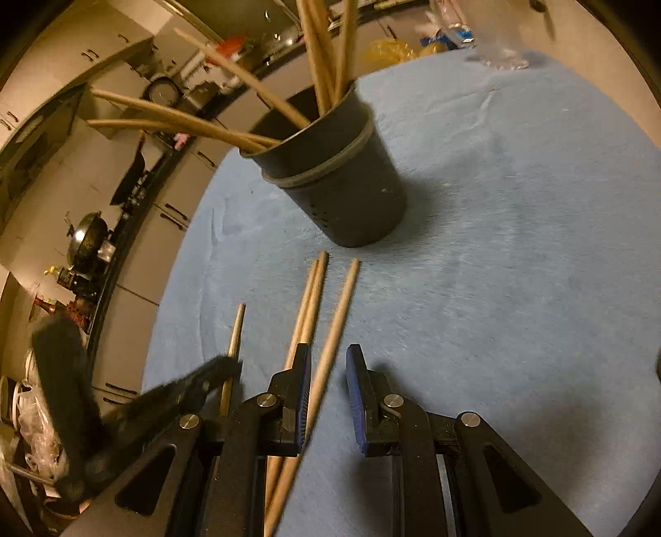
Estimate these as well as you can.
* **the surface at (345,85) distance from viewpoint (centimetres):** 10.2
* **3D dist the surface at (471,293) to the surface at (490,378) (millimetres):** 49
